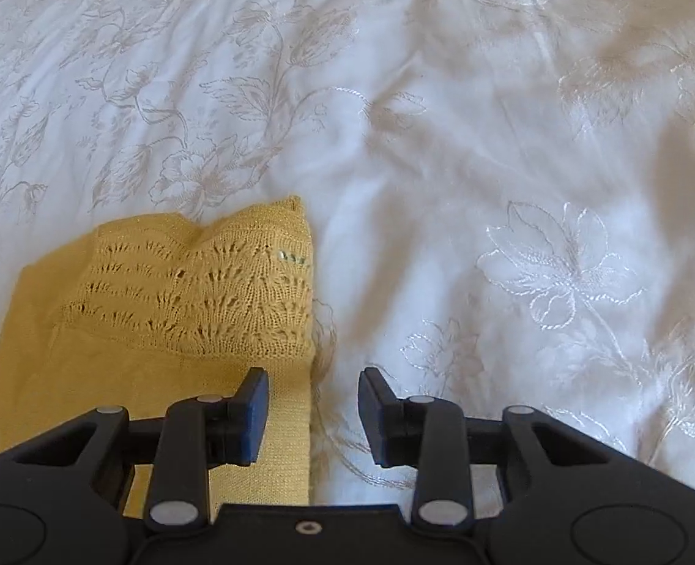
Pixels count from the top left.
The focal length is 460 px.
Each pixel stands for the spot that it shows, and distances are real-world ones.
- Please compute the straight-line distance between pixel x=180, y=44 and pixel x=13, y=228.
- 21.8 centimetres
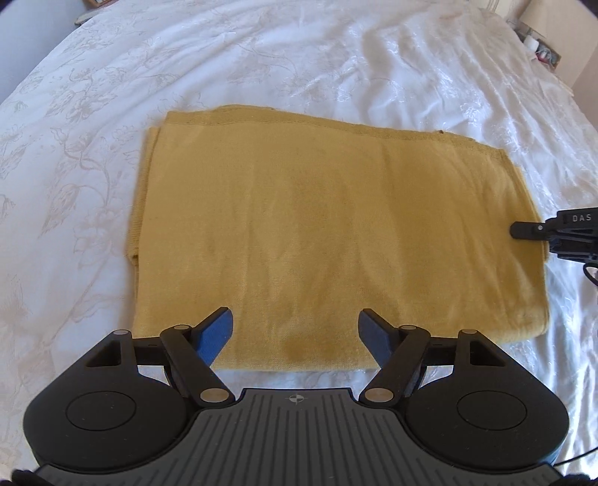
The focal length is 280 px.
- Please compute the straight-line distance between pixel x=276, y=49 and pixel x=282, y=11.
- 21.4 centimetres
